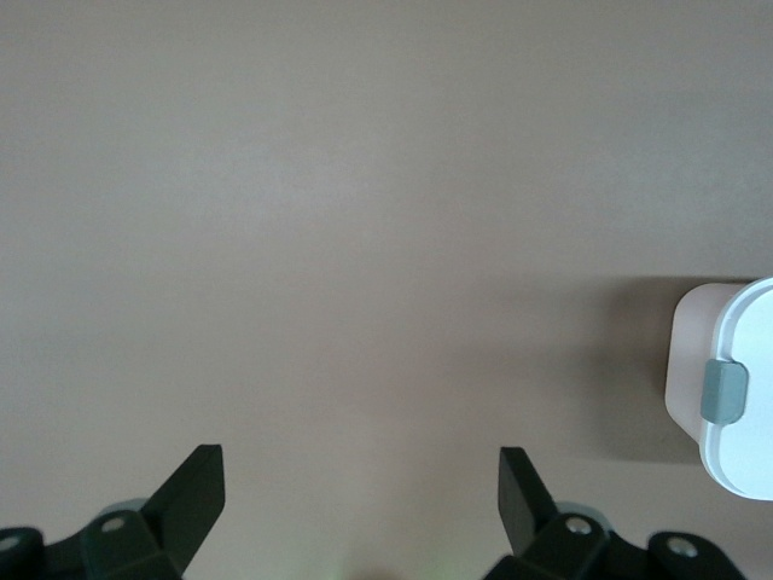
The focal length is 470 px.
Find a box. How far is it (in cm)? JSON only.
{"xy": [725, 387], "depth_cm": 46.6}
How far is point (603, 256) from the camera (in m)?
0.614
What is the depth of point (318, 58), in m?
0.602
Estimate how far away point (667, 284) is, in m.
0.613
